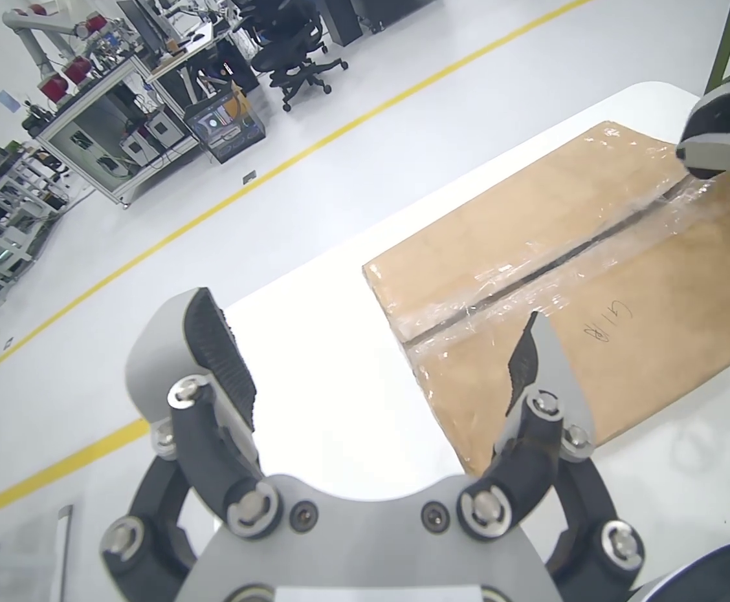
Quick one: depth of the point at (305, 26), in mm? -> 2398 millimetres
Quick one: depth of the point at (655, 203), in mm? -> 237 millimetres
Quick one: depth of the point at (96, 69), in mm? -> 2640 millimetres
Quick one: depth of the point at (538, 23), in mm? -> 1914 millimetres
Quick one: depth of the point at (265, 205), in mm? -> 2000 millimetres
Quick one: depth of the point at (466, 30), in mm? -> 2225 millimetres
